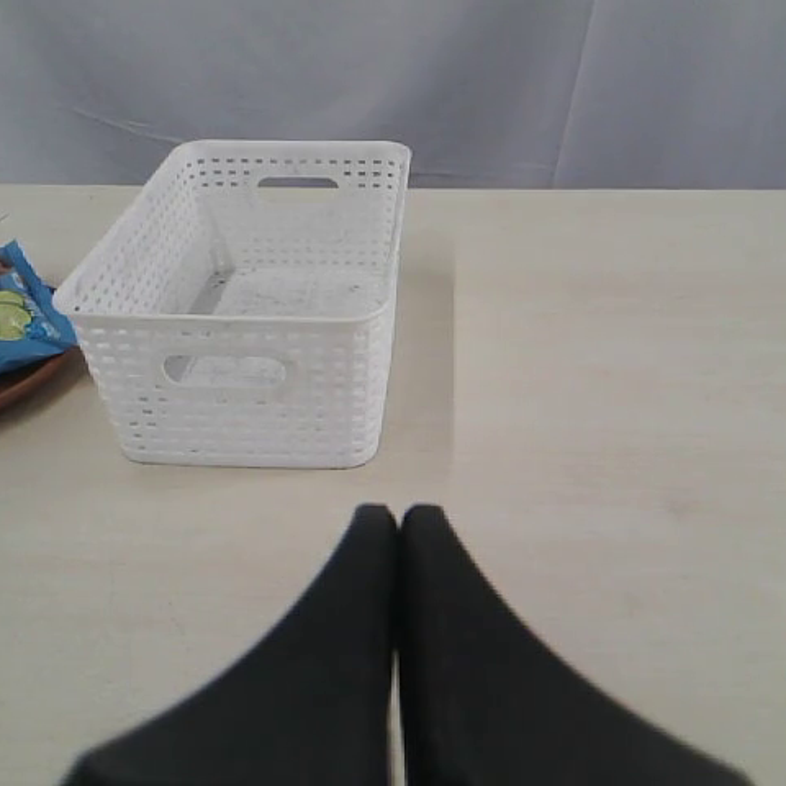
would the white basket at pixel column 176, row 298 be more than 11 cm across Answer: Yes
